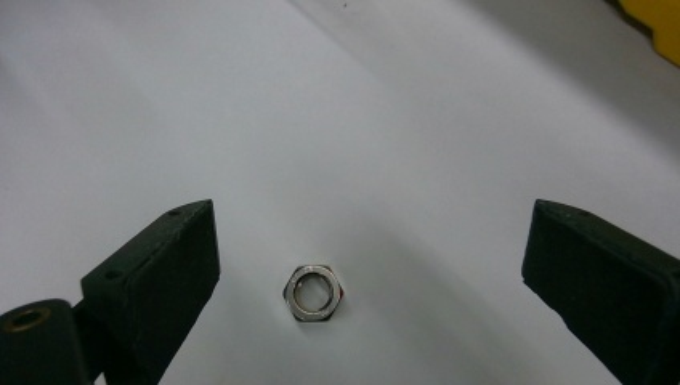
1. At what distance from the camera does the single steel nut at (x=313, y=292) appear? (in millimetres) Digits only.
141
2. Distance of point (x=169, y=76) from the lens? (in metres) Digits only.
0.177
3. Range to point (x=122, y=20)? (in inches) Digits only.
7.4
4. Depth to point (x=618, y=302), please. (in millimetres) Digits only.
67
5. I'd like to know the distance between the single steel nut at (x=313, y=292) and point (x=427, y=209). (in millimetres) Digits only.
61
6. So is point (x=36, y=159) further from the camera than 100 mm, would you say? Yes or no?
yes
